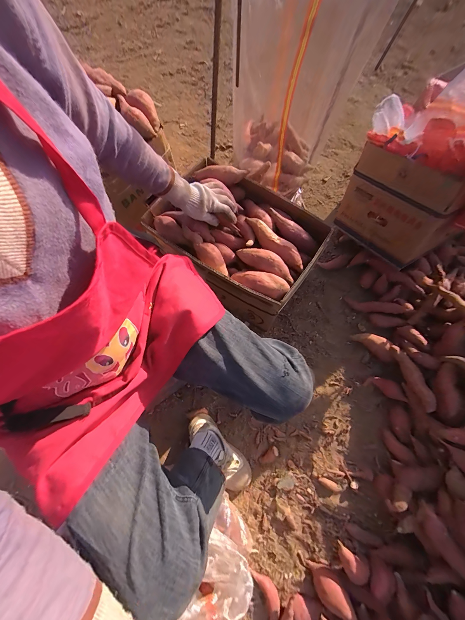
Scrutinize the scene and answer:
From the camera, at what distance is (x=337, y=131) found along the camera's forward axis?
1089 millimetres

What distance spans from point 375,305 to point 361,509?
0.604m

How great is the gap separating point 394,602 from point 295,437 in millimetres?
409

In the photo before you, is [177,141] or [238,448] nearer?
[238,448]

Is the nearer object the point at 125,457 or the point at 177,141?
the point at 125,457

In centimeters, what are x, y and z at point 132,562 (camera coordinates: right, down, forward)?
(-11.9, 30.1, 29.4)

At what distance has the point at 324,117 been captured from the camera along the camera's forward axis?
0.731 m

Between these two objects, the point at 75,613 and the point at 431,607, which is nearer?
the point at 75,613

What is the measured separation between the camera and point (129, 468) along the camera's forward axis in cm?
35.8

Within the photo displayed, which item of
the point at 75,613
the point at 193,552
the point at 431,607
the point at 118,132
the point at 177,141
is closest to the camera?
the point at 75,613

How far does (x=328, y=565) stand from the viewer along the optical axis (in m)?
0.646

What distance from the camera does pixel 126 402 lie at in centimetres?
39.9

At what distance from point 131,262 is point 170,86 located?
129.0cm

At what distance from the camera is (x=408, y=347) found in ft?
2.482

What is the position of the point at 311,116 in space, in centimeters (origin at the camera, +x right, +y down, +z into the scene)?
(26.1, -64.1, 82.0)

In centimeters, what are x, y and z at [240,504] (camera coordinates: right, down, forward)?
(2.1, 54.8, 69.5)

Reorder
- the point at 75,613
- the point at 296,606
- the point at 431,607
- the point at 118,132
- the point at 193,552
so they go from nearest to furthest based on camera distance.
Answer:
the point at 75,613 → the point at 193,552 → the point at 118,132 → the point at 431,607 → the point at 296,606

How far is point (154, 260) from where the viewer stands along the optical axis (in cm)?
34.3

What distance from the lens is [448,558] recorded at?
1.779ft

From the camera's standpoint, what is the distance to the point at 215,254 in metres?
0.624

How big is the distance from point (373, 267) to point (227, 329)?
0.685 metres

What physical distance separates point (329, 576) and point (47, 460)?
73.5cm

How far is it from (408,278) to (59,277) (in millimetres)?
910
